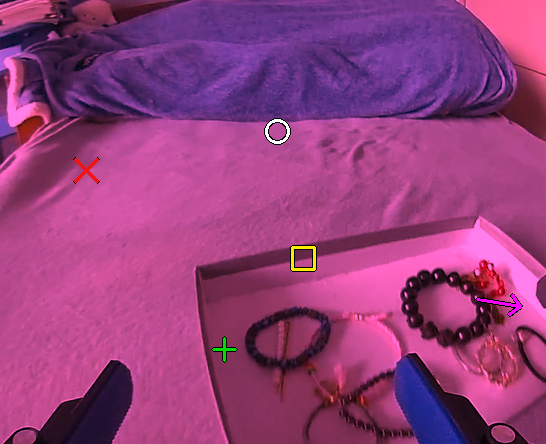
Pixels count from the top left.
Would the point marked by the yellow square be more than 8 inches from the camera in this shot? yes
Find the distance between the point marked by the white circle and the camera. 27.9 inches
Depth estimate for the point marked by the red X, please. 20.9 inches
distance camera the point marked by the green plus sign 9.3 inches
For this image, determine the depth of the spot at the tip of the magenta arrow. 10.4 inches
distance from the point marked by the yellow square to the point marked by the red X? 16.9 inches
